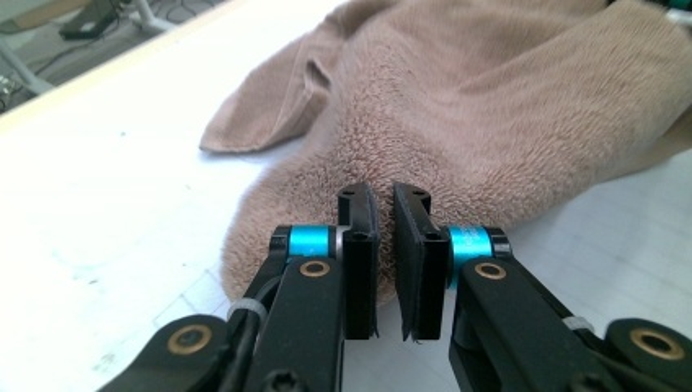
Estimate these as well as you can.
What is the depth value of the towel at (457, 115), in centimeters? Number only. 17.4
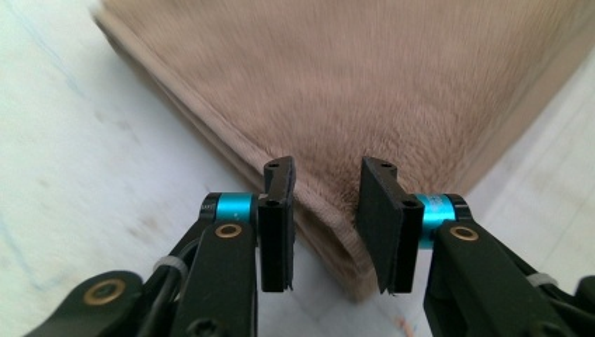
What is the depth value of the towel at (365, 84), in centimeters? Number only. 15.2
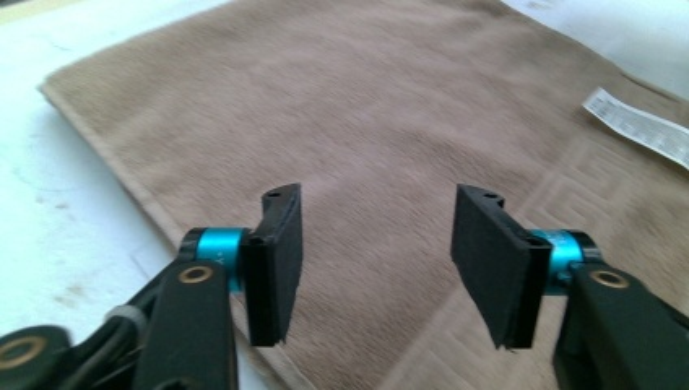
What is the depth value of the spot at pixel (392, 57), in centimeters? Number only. 27.2
